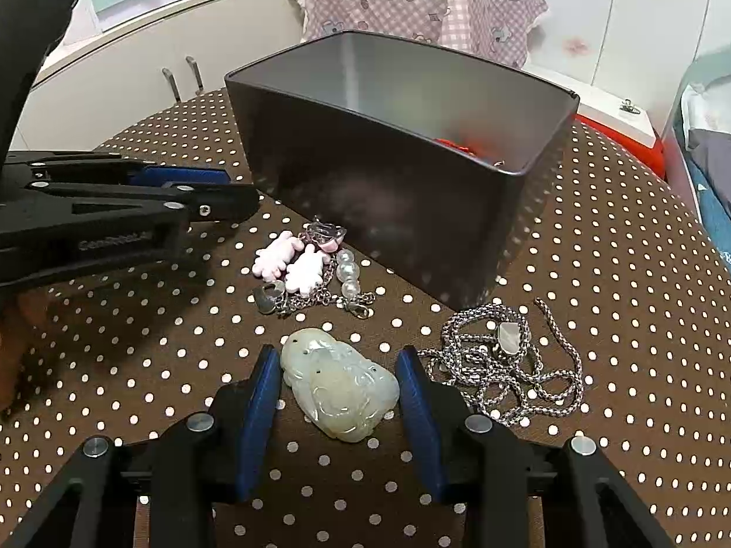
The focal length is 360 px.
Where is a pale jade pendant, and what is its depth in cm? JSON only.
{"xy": [341, 391], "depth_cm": 10.9}
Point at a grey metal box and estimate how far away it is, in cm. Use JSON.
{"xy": [397, 190], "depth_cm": 12.0}
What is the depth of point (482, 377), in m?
0.117
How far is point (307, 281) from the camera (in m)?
0.146
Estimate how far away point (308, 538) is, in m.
0.088
